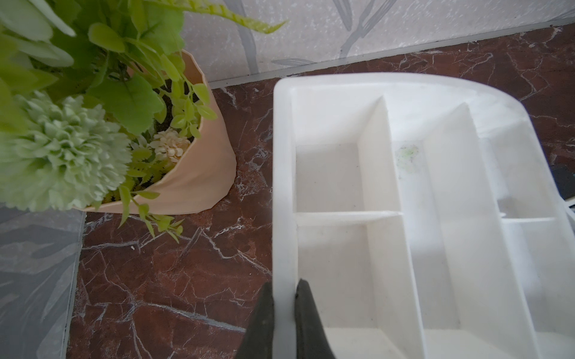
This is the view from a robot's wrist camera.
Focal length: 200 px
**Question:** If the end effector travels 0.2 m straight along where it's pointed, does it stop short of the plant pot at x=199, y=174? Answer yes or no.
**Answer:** No

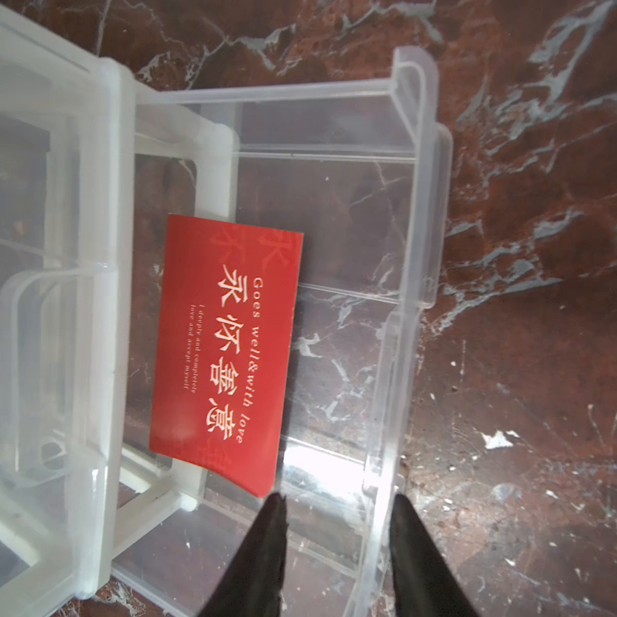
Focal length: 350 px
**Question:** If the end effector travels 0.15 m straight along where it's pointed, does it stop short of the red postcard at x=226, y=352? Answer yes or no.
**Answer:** No

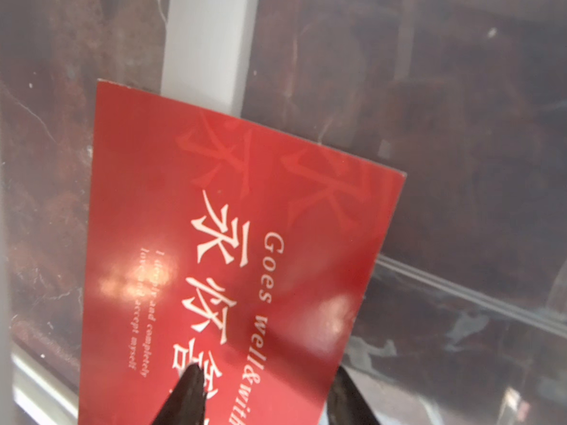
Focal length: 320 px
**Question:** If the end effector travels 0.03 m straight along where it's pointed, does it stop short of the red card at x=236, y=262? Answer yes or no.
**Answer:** No

